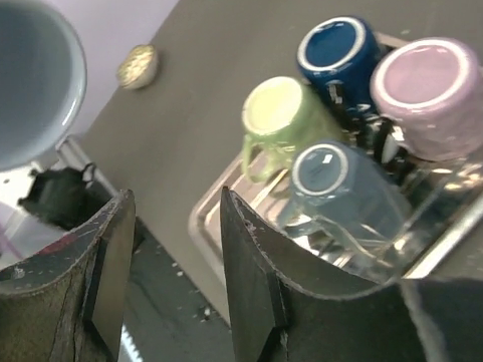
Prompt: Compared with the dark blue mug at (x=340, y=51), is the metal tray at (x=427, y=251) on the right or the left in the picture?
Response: right

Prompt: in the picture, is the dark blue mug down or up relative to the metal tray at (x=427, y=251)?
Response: up

